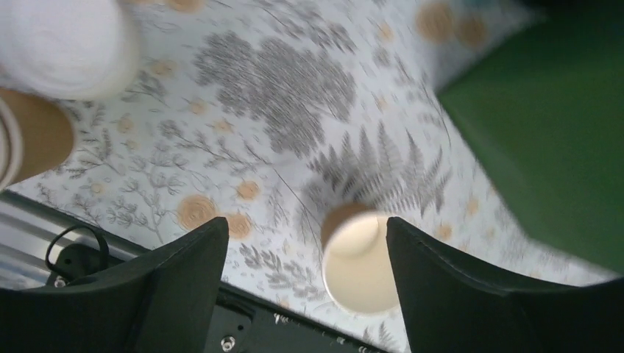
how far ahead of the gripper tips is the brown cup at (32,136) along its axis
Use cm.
8.6 cm
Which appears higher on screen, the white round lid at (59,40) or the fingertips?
the white round lid at (59,40)
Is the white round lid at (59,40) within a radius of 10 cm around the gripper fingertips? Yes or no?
no
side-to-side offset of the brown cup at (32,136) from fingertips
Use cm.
19.9 cm to the left
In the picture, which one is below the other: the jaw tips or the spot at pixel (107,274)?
the spot at pixel (107,274)
